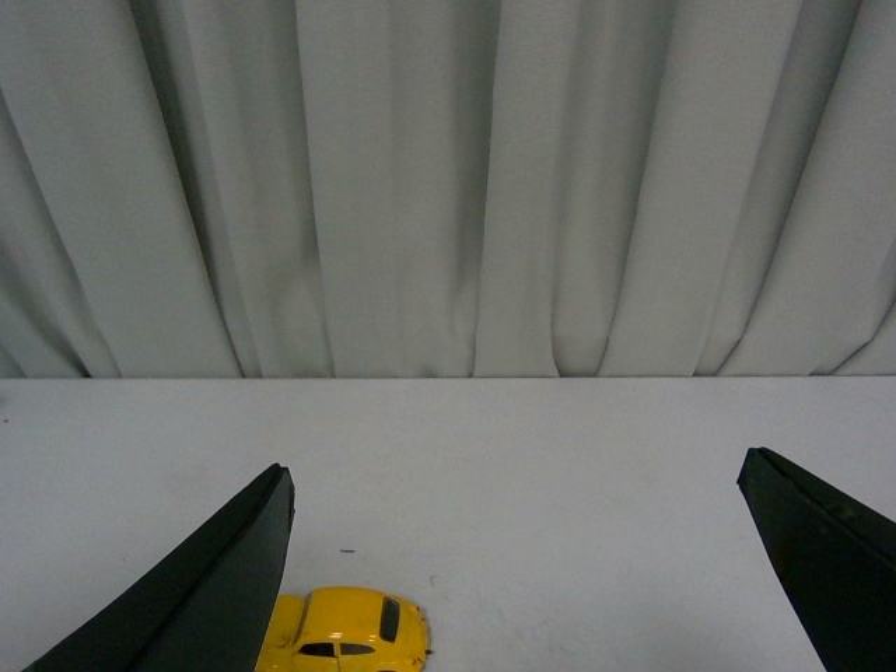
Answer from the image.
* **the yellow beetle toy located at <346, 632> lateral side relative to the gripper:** left
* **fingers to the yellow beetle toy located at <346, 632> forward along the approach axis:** 10.2 cm
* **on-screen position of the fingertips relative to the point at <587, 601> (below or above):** above
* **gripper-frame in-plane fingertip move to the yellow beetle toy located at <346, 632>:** 6.3 cm to the left, 21.1 cm down
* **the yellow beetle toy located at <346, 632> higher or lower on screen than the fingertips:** lower
